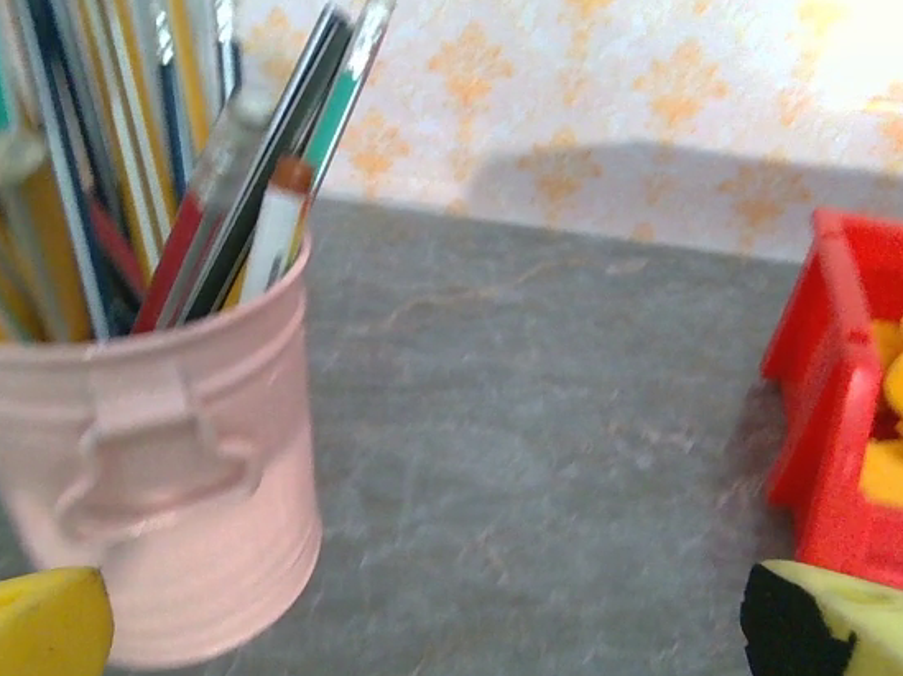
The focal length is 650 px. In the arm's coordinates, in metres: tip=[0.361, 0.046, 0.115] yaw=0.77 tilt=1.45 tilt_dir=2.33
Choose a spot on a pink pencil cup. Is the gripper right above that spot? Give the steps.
Pink pencil cup: pixel (175, 459)
Spot straight below the gripper: below the image
Gap right in the image ≈ -0.055 m
Gap up in the image ≈ 0.054 m
Image right, in the arm's axes = (cos(yaw), sin(yaw)) = (cos(0.77), sin(0.77)) = (0.718, 0.696)
Image up, in the arm's axes = (-sin(yaw), cos(yaw)) = (-0.696, 0.718)
Move = gap right * image right + gap up * image up = -0.055 * (0.718, 0.696) + 0.054 * (-0.696, 0.718) = (-0.077, 0.000) m
New position = tip + move = (0.361, 0.046) + (-0.077, 0.000) = (0.284, 0.046) m
Distance to move = sqrt((-0.077)^2 + 0.000^2) = 0.077 m
Lined up (within 0.02 m)? 0.077 >= 0.02, so no
